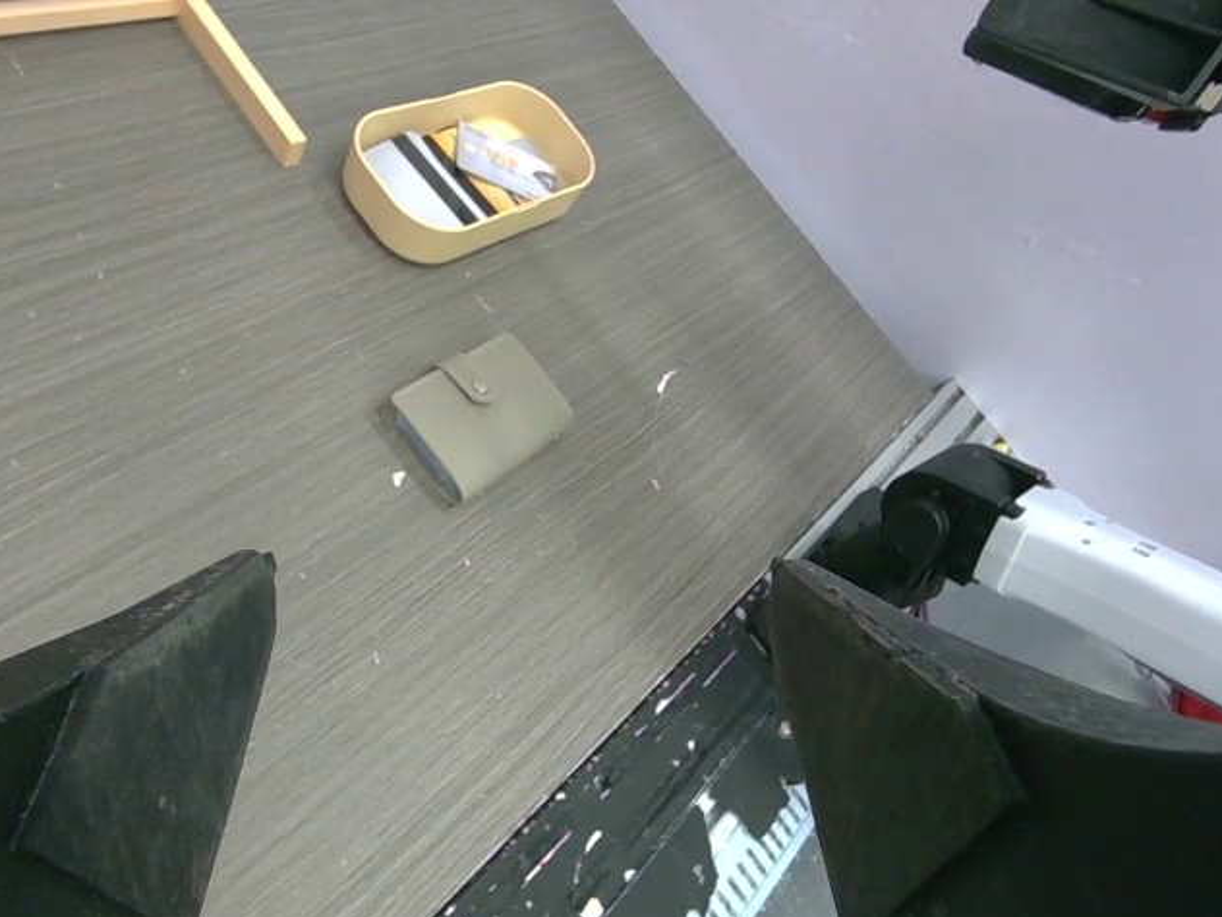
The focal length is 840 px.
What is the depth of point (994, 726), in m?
0.077
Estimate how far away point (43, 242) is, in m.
0.448
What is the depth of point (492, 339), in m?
0.562
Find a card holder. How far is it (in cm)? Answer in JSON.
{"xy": [484, 411], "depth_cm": 50.4}
